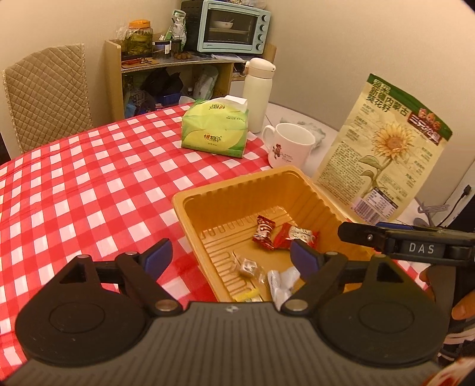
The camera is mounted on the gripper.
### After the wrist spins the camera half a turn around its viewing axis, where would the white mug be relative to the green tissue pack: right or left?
left

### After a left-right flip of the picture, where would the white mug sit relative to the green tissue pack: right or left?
left

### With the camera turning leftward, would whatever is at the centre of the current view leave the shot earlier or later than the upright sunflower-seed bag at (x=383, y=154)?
later

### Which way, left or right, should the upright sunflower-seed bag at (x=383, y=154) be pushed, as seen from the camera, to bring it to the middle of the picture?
left

